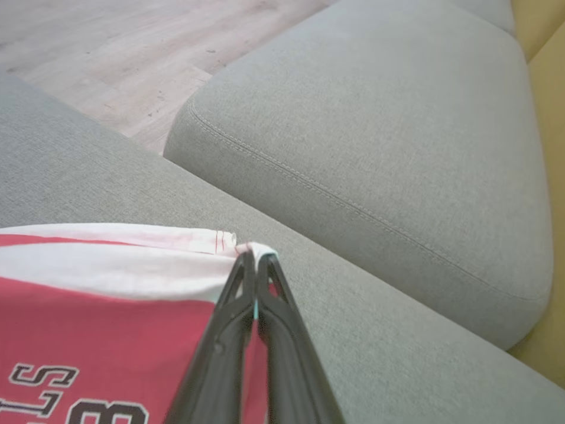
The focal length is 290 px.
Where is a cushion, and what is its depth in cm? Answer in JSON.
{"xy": [363, 129], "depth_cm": 38.4}
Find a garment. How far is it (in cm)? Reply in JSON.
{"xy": [40, 320], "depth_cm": 15.8}
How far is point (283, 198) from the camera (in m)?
0.369
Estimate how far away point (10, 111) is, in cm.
27.9
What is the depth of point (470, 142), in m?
0.417
